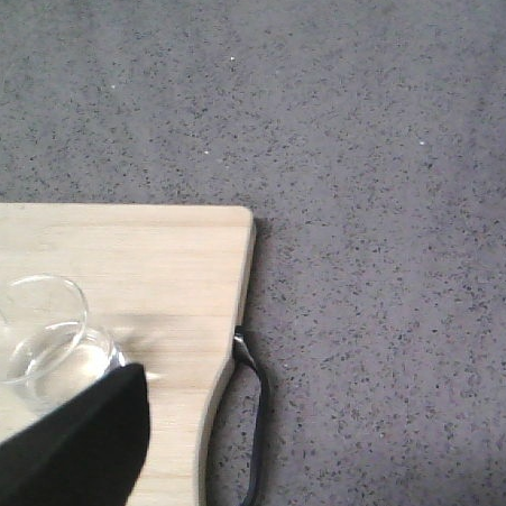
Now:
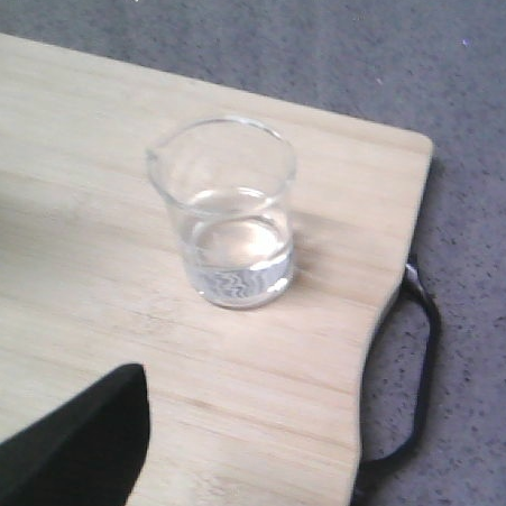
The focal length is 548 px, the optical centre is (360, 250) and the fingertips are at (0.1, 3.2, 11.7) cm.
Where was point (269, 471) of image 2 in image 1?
out of view
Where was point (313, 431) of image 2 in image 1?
out of view
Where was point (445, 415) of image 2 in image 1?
[283, 463]
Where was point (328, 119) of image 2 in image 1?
[151, 212]
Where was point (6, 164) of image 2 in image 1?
out of view
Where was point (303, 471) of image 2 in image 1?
out of view
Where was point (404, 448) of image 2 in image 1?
out of view
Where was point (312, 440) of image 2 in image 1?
out of view
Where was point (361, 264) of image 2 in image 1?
[192, 351]
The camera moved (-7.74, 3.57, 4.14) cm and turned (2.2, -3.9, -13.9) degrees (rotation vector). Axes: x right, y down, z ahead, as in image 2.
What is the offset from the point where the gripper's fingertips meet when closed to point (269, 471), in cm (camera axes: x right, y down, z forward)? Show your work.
Match in image 1: out of view, so can't triangulate
Estimated depth ≈ 18.1 cm
Right of the camera = (x − centre x) × depth / focal length = (269 − 360) × 18.1 / 548 = -3.0 cm
Down from the camera = (y − centre y) × depth / focal length = (471 − 250) × 18.1 / 548 = 7.3 cm
Offset = (right, down, depth) − fingertips = (-3.0, 7.3, 18.1) − (0.1, 3.2, 11.7) = (-3.1, 4.1, 6.4) cm
Would closing now pinch that exact spot? no
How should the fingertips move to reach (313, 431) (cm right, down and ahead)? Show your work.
Match in image 1: out of view, so can't triangulate
Estimated depth ≈ 19.1 cm
Right of the camera = (x − centre x) × depth / focal length = (313 − 360) × 19.1 / 548 = -1.6 cm
Down from the camera = (y − centre y) × depth / focal length = (431 − 250) × 19.1 / 548 = 6.3 cm
Offset = (right, down, depth) − fingertips = (-1.6, 6.3, 19.1) − (0.1, 3.2, 11.7) = (-1.7, 3.1, 7.4) cm
Would closing now pinch that exact spot? no
